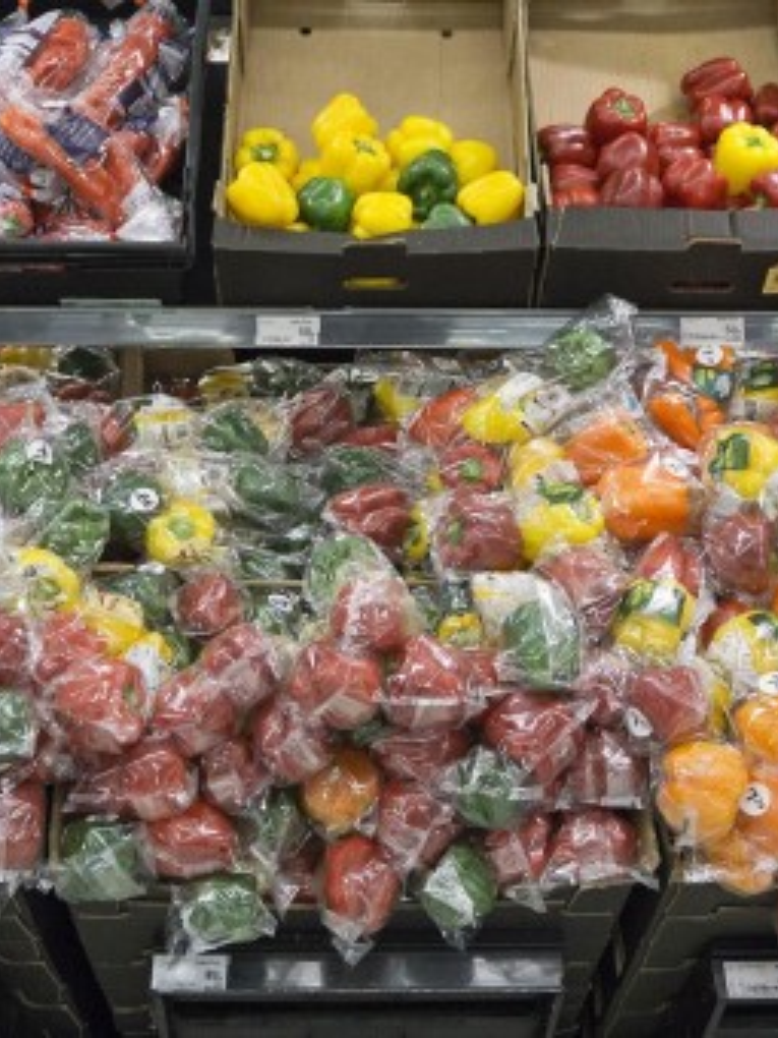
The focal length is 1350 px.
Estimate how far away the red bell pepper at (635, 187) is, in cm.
242.1
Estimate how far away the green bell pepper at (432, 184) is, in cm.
242.9
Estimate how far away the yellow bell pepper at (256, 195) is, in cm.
230.7
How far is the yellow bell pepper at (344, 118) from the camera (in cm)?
256.2
